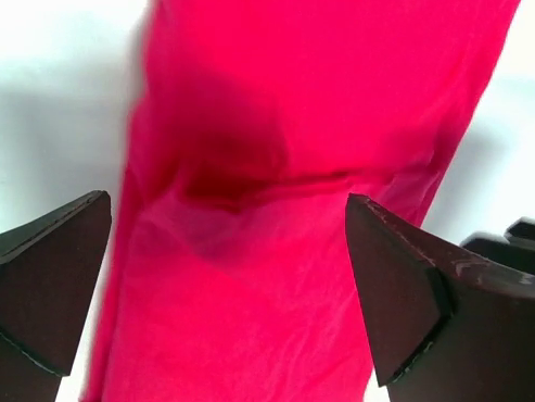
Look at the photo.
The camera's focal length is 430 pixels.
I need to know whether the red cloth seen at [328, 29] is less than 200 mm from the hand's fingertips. yes
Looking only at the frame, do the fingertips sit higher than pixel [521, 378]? yes
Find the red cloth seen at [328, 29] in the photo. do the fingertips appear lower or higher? lower
